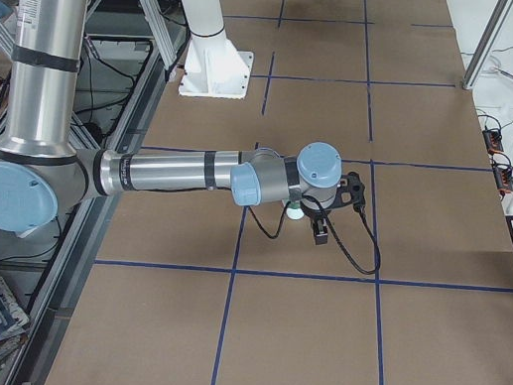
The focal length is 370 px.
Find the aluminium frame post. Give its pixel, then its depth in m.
(501, 21), 1.184 m
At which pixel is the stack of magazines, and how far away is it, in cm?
(7, 322), 151.9 cm
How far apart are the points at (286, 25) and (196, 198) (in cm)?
96.4
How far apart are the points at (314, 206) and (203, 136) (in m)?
0.72
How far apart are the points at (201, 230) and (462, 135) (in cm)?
94.7
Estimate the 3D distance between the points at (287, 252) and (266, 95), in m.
0.64
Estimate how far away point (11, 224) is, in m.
0.57
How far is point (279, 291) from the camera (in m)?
0.99
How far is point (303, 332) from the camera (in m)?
0.93
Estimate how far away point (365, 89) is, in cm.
144.7
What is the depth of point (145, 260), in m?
1.04
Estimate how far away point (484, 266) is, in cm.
103.2
